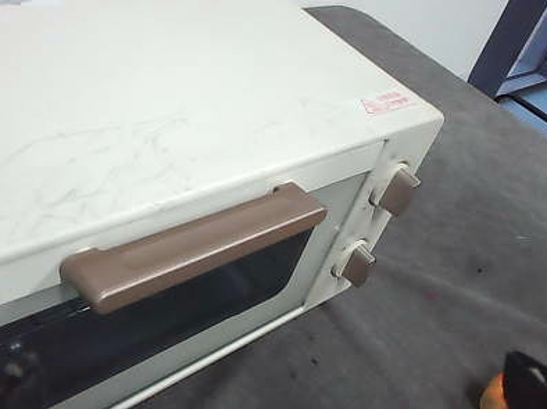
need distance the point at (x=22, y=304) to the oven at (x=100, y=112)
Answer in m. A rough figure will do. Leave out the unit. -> 0.10
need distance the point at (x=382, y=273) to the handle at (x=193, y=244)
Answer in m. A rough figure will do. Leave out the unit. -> 0.37
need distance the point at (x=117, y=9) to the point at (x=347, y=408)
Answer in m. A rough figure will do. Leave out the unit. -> 0.33
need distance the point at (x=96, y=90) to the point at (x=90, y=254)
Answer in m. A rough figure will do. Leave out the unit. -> 0.10
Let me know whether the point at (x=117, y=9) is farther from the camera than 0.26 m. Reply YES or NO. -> YES
